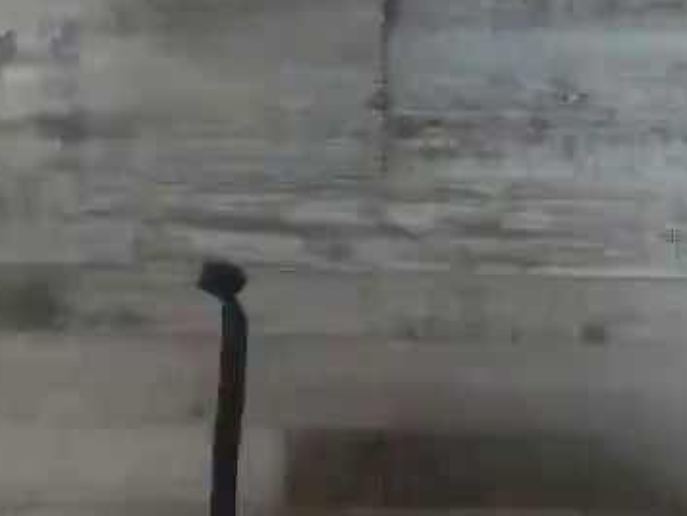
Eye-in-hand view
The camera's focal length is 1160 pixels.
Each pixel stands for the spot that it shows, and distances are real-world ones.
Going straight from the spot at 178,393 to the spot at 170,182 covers 153 mm.
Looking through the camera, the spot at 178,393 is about 863 mm away.
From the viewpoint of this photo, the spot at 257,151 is 856 mm away.
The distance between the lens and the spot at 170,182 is 864 mm.
